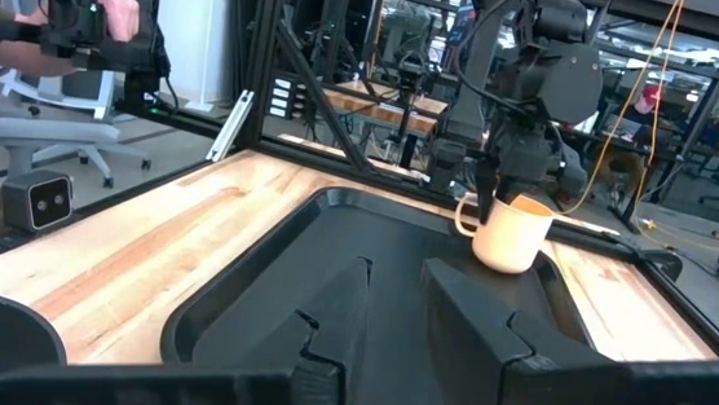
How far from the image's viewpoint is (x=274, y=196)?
0.651 metres

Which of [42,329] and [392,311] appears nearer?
[42,329]

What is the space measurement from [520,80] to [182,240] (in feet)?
1.381

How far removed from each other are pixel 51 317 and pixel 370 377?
256mm

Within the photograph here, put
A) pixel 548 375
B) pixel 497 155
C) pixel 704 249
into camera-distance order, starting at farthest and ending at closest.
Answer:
pixel 704 249 → pixel 497 155 → pixel 548 375

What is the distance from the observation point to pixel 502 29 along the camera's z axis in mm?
680

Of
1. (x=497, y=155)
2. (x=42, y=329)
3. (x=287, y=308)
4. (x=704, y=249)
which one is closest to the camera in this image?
(x=42, y=329)

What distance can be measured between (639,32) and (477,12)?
4071 millimetres

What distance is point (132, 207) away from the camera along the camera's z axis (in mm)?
512

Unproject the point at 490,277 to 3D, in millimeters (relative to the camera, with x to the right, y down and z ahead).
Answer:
(172, 98, 543)

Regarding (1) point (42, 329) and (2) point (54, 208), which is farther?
(2) point (54, 208)

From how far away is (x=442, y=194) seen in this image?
0.753m

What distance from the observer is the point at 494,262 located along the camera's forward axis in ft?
1.780

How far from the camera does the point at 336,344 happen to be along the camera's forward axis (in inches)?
2.53

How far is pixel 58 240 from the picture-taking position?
41.7cm

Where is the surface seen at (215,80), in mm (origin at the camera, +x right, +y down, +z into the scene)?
(-1322, -1116, 3872)

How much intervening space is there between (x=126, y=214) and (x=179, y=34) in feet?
12.628

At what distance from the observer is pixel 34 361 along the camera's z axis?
21.4cm

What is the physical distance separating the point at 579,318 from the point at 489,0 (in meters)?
0.487

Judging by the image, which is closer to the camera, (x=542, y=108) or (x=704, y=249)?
(x=542, y=108)

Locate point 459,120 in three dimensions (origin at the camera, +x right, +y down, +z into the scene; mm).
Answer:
(164, -133, 685)

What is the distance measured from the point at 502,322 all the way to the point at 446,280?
0.021 m

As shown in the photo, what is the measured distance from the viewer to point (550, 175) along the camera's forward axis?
49.6 cm
